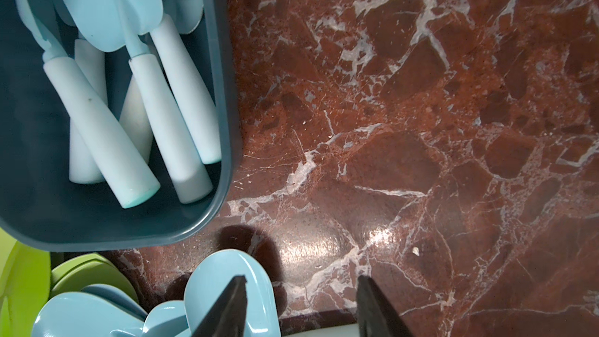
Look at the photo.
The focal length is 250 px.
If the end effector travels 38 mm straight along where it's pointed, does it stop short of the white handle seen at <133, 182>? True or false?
True
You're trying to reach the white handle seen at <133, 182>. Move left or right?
left
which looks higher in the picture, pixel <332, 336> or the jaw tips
The jaw tips
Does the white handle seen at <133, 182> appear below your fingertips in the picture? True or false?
False
